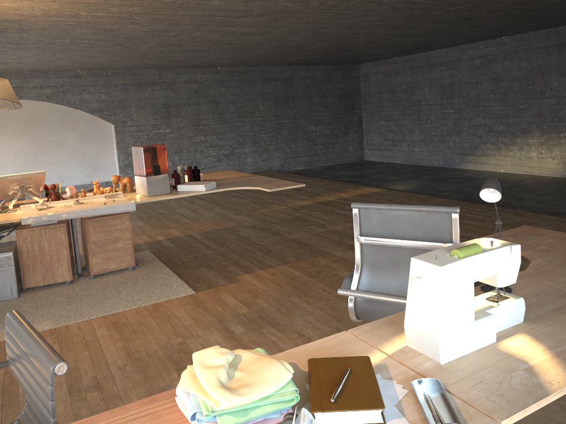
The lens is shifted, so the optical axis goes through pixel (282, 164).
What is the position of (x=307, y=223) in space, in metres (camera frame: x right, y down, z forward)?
(0.31, 0.74, 6.12)

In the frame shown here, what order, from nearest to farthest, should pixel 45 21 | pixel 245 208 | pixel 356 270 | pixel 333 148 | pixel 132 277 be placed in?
1. pixel 356 270
2. pixel 132 277
3. pixel 45 21
4. pixel 245 208
5. pixel 333 148

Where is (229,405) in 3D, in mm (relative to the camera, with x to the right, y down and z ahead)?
(-111, 497, 1005)

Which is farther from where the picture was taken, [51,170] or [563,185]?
[51,170]

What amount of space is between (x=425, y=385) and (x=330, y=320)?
7.13 ft

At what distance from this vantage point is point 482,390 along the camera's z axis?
1146 millimetres

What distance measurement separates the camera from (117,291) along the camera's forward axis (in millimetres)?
4109

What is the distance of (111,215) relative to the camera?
4.52 metres

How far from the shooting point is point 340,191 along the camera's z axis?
823 cm

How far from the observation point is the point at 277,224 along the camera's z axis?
20.2 ft

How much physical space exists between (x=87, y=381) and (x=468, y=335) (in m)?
2.25

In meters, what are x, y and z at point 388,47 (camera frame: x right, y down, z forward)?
(2.08, -2.31, 9.63)

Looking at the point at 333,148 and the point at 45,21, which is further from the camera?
the point at 333,148

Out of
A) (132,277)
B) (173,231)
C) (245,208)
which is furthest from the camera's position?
(245,208)

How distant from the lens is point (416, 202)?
22.6ft

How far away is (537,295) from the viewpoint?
166cm

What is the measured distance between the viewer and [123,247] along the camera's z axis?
4586 millimetres

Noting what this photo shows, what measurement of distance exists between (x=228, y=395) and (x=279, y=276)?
3249 mm

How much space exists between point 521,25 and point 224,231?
5787 millimetres

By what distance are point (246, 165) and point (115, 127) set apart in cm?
313

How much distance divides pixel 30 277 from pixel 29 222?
772mm

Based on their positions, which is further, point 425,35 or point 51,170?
point 51,170

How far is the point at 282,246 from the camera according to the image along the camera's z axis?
5155 mm
